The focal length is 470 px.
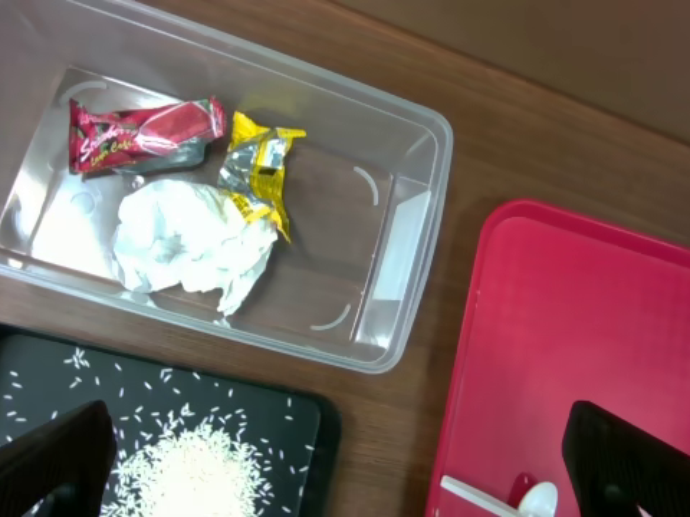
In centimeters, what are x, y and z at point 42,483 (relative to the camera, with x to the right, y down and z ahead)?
(-4.8, 3.6, 7.3)

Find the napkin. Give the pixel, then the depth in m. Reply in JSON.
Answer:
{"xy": [191, 244], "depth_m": 0.353}

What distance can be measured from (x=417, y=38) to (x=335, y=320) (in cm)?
27.8

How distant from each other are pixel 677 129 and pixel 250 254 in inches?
17.55

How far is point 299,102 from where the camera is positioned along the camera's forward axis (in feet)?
1.143

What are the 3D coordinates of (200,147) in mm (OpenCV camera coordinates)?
(-113, -87, 363)

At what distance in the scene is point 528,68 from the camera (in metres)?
0.444

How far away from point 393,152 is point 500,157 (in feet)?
0.400

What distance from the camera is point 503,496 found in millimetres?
397

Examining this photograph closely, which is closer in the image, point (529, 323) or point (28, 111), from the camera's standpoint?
point (28, 111)

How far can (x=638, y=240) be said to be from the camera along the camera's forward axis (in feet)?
1.462

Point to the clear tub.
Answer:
(407, 216)

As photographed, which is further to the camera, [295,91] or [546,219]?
[546,219]

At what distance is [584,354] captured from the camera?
430 millimetres

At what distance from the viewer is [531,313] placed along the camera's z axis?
426mm

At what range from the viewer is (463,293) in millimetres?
417

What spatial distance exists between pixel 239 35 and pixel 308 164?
0.433 feet

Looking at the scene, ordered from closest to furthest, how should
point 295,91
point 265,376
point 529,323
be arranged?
1. point 295,91
2. point 265,376
3. point 529,323

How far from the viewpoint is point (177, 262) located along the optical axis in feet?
1.167
